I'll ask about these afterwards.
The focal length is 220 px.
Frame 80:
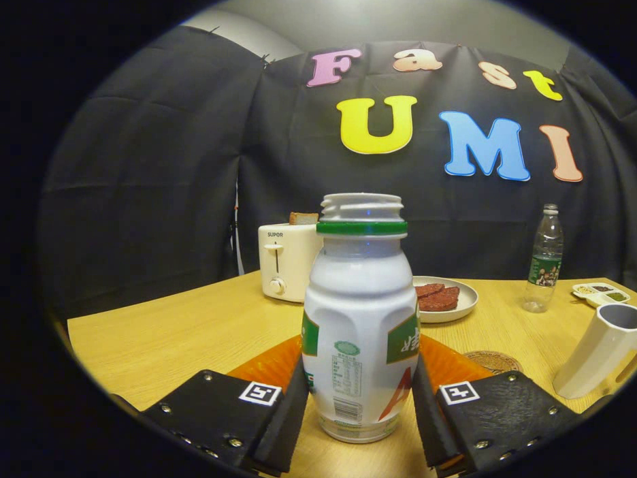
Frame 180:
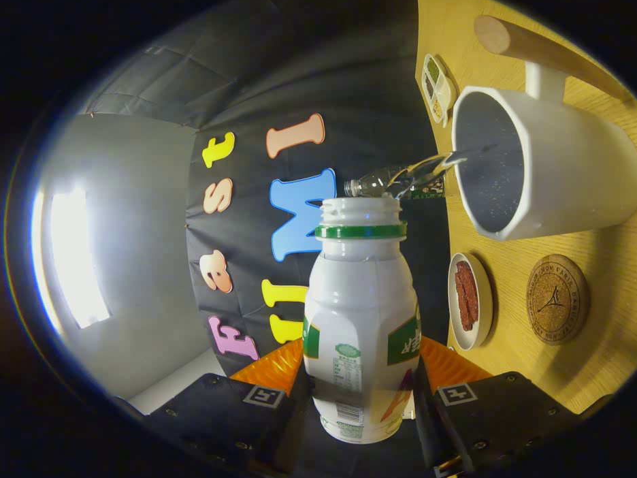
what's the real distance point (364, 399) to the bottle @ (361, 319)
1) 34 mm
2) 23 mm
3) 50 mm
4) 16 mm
3
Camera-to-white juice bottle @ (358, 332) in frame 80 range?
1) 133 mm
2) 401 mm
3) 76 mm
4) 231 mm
3
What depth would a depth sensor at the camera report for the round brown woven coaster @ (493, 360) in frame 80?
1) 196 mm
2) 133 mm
2
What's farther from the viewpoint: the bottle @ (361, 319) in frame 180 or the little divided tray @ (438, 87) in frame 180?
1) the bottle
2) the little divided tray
2
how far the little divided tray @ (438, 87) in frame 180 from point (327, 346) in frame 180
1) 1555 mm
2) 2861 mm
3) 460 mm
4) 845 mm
3
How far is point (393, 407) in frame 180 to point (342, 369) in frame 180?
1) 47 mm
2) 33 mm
1
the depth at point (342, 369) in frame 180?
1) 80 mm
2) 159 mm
1
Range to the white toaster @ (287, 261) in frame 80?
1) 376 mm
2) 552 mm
1
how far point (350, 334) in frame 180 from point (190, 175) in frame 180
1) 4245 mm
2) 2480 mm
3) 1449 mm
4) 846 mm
3
